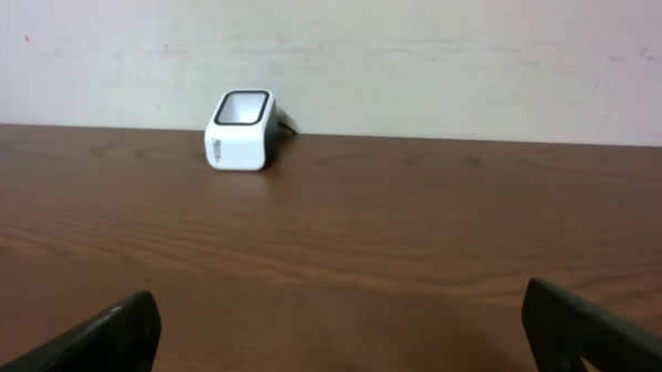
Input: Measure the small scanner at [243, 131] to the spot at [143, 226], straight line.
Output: 17.2 centimetres
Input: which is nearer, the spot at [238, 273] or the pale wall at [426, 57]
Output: the spot at [238, 273]
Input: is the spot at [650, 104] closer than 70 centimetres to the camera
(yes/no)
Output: yes
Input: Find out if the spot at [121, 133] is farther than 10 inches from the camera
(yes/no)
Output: yes
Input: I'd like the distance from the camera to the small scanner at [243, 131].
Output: 48.7 centimetres
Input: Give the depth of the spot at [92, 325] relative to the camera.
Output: 7.2 centimetres
